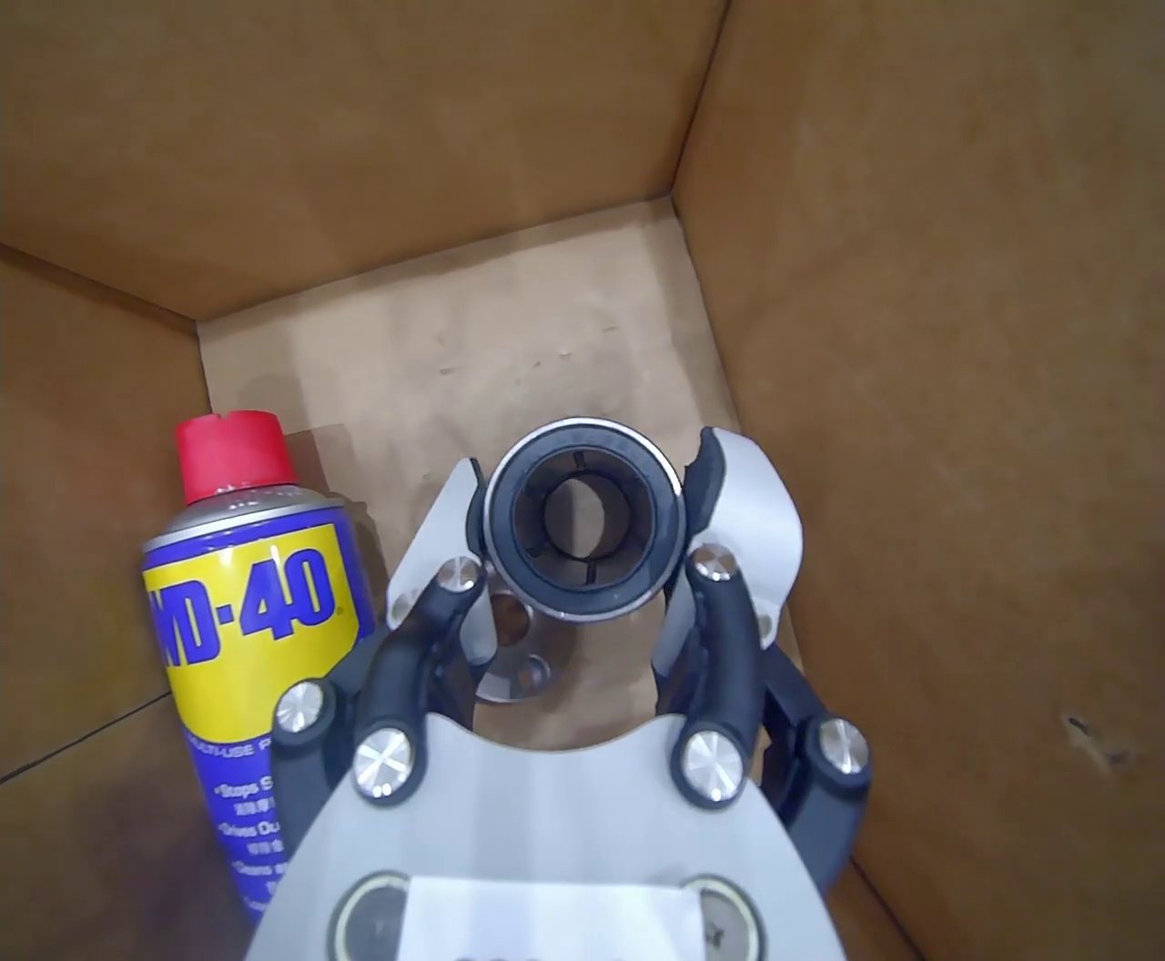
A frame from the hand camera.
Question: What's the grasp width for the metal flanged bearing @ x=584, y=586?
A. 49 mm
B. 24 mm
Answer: A. 49 mm

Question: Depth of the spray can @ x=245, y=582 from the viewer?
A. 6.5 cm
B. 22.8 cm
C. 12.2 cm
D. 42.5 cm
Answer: C. 12.2 cm

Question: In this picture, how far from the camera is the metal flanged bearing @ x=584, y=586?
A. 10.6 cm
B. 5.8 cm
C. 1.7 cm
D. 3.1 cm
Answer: A. 10.6 cm

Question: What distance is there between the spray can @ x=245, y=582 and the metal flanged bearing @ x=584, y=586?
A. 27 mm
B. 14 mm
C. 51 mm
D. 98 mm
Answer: D. 98 mm

